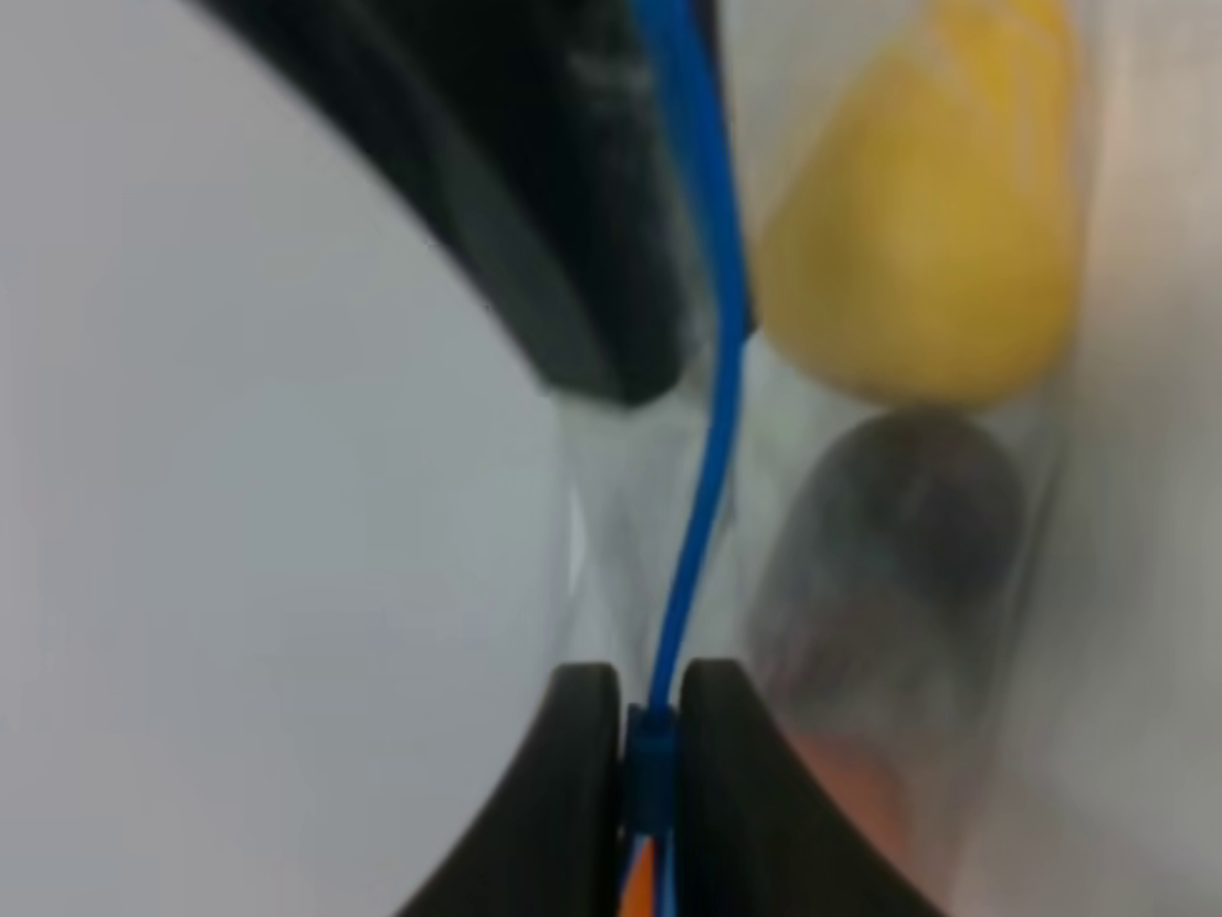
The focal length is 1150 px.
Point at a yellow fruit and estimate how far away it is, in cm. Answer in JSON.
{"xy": [913, 262], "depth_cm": 19.2}
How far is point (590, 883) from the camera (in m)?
0.084
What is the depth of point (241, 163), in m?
0.375
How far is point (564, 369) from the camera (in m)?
0.117
